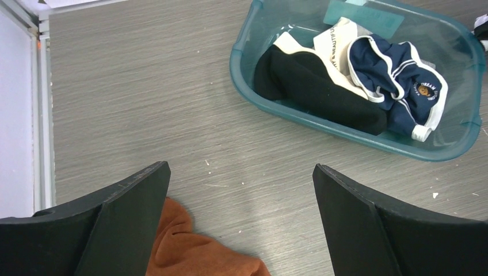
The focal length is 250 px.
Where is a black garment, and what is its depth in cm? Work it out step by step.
Location: (292, 77)
Opposite edges: (257, 65), (377, 106)
Span in the image = √((377 − 257)² + (106 − 65)²) = 127 px
Real span ≈ 19.9 cm
Distance from the camera = focal length × real span ÷ span in the image = 250 × 19.9 ÷ 127 = 39.2 cm
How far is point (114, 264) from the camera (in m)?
0.09
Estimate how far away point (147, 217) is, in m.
0.12
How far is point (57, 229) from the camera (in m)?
0.06
